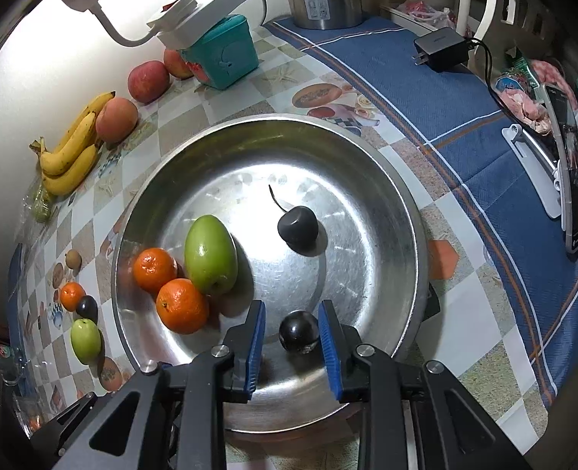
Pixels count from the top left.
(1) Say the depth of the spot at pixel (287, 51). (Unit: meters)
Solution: ~0.259 m
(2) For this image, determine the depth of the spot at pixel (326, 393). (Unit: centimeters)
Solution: ~11.7 cm
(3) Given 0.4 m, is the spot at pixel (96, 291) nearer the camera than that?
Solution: yep
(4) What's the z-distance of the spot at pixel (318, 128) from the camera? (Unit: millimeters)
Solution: ~158 mm
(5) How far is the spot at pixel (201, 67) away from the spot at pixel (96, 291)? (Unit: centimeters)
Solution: ~29.1 cm
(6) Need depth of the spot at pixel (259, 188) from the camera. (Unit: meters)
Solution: ~0.189 m
